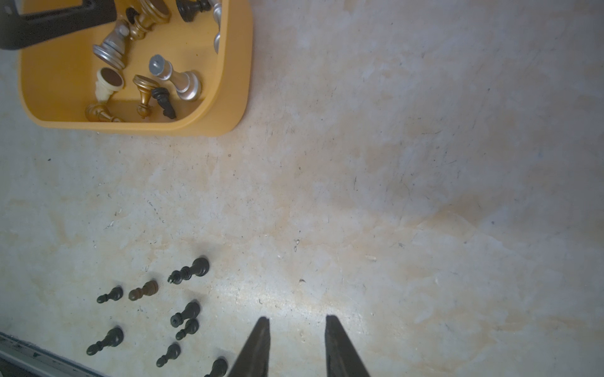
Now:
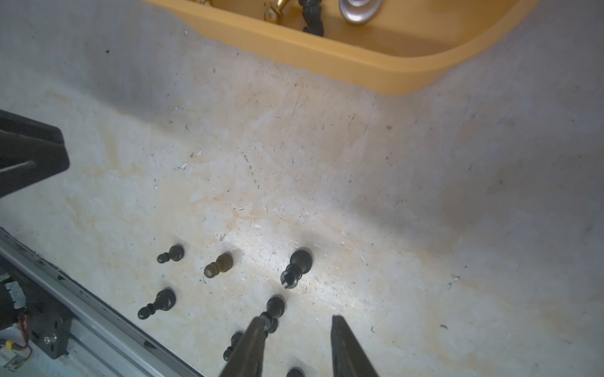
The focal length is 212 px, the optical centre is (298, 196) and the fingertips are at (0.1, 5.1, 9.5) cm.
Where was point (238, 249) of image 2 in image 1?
[159, 274]
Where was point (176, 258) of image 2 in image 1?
[116, 297]
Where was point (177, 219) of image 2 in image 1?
[113, 266]
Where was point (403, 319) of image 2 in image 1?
[276, 285]
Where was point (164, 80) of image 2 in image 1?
[89, 167]
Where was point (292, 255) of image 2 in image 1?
[192, 263]
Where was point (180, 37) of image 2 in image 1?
[95, 136]
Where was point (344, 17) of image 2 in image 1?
[182, 99]
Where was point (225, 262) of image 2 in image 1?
[150, 287]
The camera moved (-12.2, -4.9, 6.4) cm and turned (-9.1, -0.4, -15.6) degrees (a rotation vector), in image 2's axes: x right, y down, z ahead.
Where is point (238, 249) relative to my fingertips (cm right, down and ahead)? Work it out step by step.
Same point in image 1: (159, 274)
Lens distortion: small
Corrected for the turn = (159, 274) rotated by (9.1, 0.4, 15.6) degrees = (154, 200)
Shift in x = 154 - 238 = -84 px
Pixels from centre = 154 - 298 = -144 px
Depth = (focal length · move right - pixels from centre · move ahead) / shift = (212 · (-12.2) - (-144) · 6.4) / (-84) = (-2586.4 - (-921.6)) / (-84) = -1664.8 / (-84) = 19.8 cm
Right of the camera ≈ -5.6 cm
Down from the camera ≈ 4.7 cm
Offset = (right, down, depth) - fingertips = (-5.6, 4.7, 19.8) - (0.1, 5.1, 9.5) = (-5.7, -0.4, 10.3) cm
If I closed now, would that point be between the fingertips? no
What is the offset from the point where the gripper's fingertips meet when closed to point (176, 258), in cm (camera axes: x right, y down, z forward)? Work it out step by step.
Same point in image 1: (116, 297)
Lens distortion: small
Corrected for the turn = (116, 297) rotated by (9.1, 0.4, 15.6) degrees = (111, 210)
Shift in x = 111 - 176 = -65 px
Pixels from centre = 111 - 298 = -187 px
Depth = (focal length · move right - pixels from centre · move ahead) / shift = (212 · (-12.2) - (-187) · 6.4) / (-65) = (-2586.4 - (-1196.8)) / (-65) = -1389.6 / (-65) = 21.4 cm
Right of the camera ≈ -12.3 cm
Down from the camera ≈ 5.8 cm
Offset = (right, down, depth) - fingertips = (-12.3, 5.8, 21.4) - (0.1, 5.1, 9.5) = (-12.4, 0.7, 11.9) cm
If I closed now, would that point be between the fingertips? no
